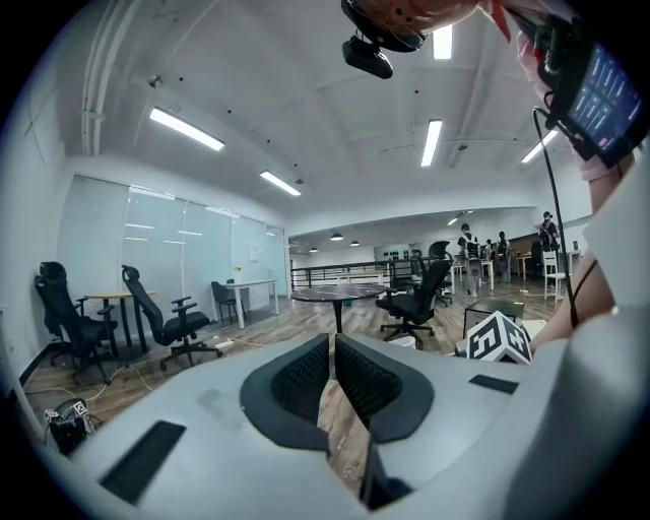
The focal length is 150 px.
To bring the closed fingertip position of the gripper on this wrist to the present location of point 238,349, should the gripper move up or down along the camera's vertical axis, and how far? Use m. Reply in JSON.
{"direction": "down", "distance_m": 0.996}

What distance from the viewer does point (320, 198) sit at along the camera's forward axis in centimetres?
463.5

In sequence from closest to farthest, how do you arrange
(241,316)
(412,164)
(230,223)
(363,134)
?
(241,316), (363,134), (230,223), (412,164)

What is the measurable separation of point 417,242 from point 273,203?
16.345 feet

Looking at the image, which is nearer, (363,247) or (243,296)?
(243,296)

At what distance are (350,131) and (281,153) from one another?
164.9 centimetres

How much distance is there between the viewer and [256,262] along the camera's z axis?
12.358 feet

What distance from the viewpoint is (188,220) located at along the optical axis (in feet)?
7.20

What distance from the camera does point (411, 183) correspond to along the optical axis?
11.930ft

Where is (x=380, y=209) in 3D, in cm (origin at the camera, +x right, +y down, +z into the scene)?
(140.7, -137.5, 398.8)

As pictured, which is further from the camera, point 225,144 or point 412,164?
point 412,164

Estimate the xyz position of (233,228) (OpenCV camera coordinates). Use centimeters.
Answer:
(-219.5, -72.9, 315.2)

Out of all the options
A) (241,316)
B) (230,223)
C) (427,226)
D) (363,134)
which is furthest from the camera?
(427,226)

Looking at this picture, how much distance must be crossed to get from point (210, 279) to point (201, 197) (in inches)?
65.41

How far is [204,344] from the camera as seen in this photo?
4.699ft

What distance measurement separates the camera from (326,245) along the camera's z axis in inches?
235.11

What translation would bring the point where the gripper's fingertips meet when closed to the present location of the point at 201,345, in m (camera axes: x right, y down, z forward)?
(-1.533, 0.980, 1.274)

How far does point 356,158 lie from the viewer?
3.50 m

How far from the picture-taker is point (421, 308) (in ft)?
4.32

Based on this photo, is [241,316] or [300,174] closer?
[241,316]

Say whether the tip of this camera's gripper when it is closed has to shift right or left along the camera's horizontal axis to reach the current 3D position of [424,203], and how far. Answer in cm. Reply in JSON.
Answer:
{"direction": "right", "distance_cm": 249.4}

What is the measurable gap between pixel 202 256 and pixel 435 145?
4.55 meters

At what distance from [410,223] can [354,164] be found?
2.76m

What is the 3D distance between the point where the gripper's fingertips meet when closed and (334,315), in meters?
2.84

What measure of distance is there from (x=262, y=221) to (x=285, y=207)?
4.173 feet

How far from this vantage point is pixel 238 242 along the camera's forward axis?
3266 mm

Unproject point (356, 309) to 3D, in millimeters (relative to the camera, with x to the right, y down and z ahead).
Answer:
(581, 1030, 3077)
